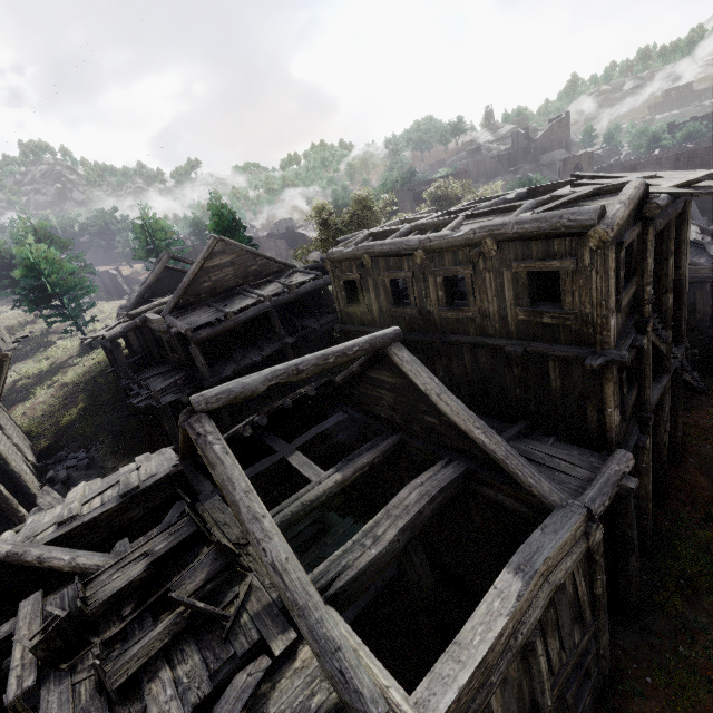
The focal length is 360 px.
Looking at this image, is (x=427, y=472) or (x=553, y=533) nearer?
(x=553, y=533)

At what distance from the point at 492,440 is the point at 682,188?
7.16 meters

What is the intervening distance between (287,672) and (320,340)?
67.1ft

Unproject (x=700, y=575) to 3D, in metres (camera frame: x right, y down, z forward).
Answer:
(9.76, 6.22, 10.12)

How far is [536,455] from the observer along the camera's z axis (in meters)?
8.20

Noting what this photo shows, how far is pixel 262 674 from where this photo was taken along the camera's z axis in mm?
4922

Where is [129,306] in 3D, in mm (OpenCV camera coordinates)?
(-15958, -3490, 25094)

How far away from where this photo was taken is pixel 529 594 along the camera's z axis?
17.6 ft

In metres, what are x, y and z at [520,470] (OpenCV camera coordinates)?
(3.19, 2.22, 6.93)

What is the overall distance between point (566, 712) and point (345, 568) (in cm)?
548

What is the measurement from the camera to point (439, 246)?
9.58 meters

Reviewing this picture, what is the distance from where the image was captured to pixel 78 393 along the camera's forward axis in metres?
24.2

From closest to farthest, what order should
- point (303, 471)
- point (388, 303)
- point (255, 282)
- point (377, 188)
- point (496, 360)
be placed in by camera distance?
point (303, 471) → point (496, 360) → point (388, 303) → point (255, 282) → point (377, 188)

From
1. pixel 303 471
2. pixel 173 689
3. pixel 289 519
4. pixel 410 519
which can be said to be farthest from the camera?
pixel 303 471

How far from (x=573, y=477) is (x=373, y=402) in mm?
5083

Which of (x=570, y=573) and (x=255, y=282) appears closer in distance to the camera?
(x=570, y=573)

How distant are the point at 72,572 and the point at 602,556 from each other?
1084 cm

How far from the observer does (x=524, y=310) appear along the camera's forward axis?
336 inches

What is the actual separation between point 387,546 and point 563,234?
7080 millimetres

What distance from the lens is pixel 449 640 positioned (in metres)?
8.78

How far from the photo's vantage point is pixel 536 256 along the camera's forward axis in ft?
26.0

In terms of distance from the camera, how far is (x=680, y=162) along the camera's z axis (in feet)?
161

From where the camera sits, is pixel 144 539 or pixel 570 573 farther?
pixel 144 539
